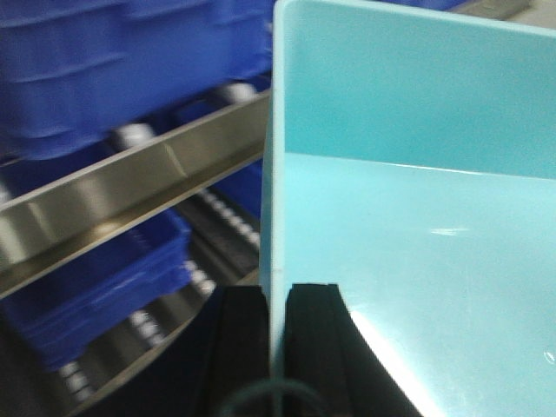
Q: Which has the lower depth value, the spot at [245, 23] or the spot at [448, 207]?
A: Between the spot at [245, 23] and the spot at [448, 207], the one that comes first in depth is the spot at [448, 207].
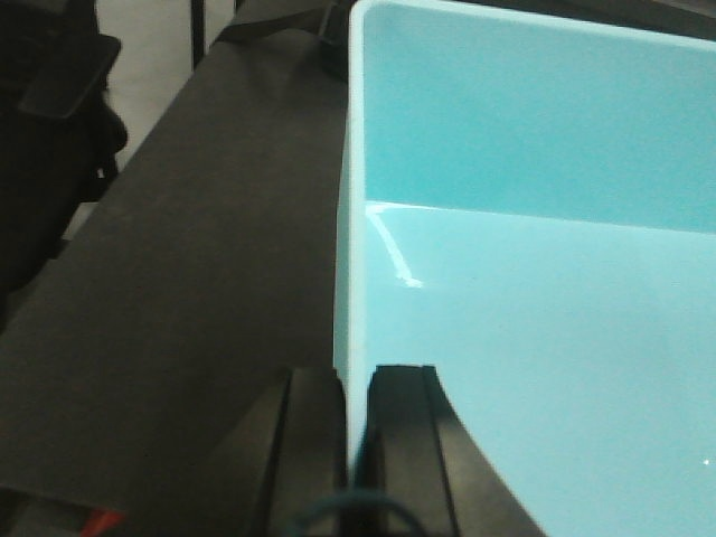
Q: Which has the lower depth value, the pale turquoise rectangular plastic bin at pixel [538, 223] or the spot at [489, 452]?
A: Between the pale turquoise rectangular plastic bin at pixel [538, 223] and the spot at [489, 452], the one that comes first in depth is the spot at [489, 452].
